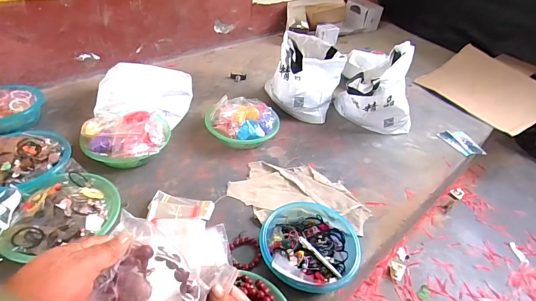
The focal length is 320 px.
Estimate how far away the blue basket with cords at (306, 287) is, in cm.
76.6
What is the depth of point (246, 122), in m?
1.00
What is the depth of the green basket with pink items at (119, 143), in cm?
93.5
